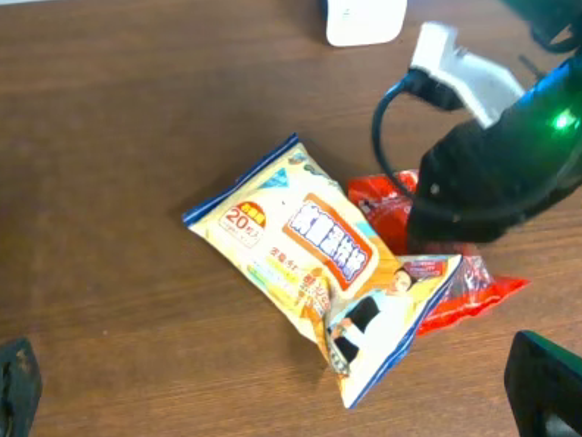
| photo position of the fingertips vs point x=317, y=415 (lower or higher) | Higher. |
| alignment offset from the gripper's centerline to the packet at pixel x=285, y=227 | 8 millimeters to the right, then 128 millimeters down. |
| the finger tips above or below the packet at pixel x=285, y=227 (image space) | Below. |
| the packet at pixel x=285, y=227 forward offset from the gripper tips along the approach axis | 273 millimeters. |
